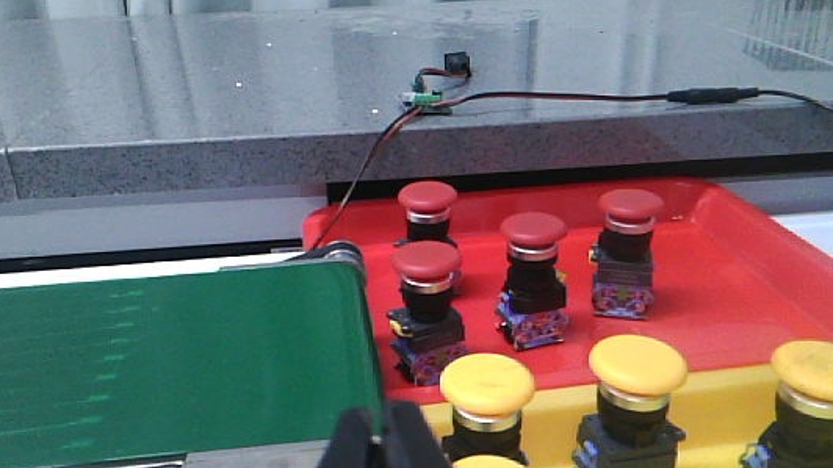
[request] Which of these is closer to the viewer: the yellow button at column 636, row 365 or the red button at column 420, row 260?
A) the red button B) the yellow button
[reply] B) the yellow button
[request] Ranking the green conveyor belt and the red tray by distance from the camera, which comes out farther?
A) the green conveyor belt B) the red tray
[reply] B) the red tray
[request] 0.055 m wide hole, the red button at column 420, row 260 pass or not
A) No B) Yes
[reply] B) Yes
